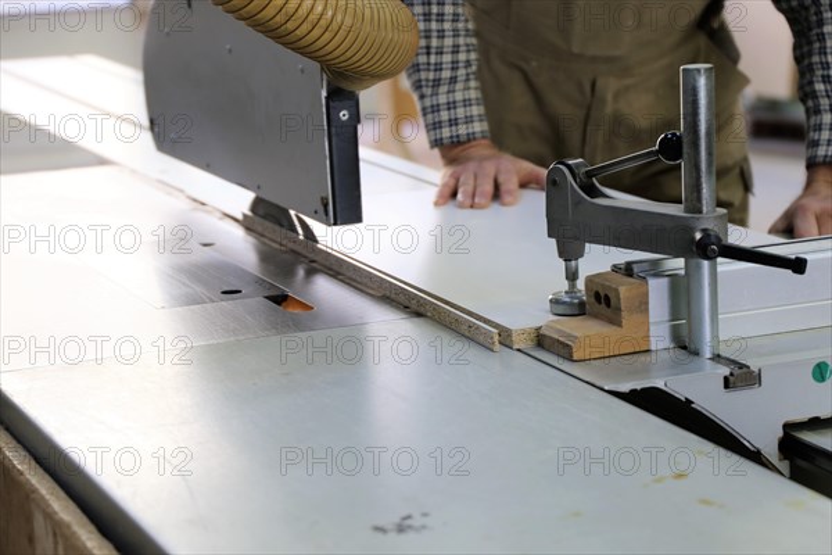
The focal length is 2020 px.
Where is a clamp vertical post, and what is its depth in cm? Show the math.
Position in the image: (700, 203)
Opposite edges: (698, 64), (703, 355)
Apparent size = sqrt((703 - 698)**2 + (355 - 64)**2) = 291 px
Real size ~ 28.6 cm
Depth = focal length * real size / apparent size = 2020 * 28.6 / 291 = 198.5 cm
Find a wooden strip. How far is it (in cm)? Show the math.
Position in the image: (376, 283)
Opposite edges: (243, 217), (498, 342)
Apparent size = sqrt((498 - 243)**2 + (342 - 217)**2) = 284 px
Real size ~ 32.3 cm
Depth = focal length * real size / apparent size = 2020 * 32.3 / 284 = 229.7 cm
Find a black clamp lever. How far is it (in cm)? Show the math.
Position in the image: (743, 253)
Opposite edges: (696, 242), (804, 268)
Apparent size = sqrt((804 - 696)**2 + (268 - 242)**2) = 111 px
Real size ~ 10.7 cm
Depth = focal length * real size / apparent size = 2020 * 10.7 / 111 = 194.7 cm
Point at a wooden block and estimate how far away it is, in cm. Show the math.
Position in the image: (603, 321)
Opposite edges: (547, 350), (648, 297)
Apparent size = sqrt((648 - 547)**2 + (350 - 297)**2) = 114 px
Real size ~ 11.5 cm
Depth = focal length * real size / apparent size = 2020 * 11.5 / 114 = 203.8 cm
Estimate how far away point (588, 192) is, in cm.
208.6
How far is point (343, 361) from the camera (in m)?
2.040
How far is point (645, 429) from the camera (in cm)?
182.7
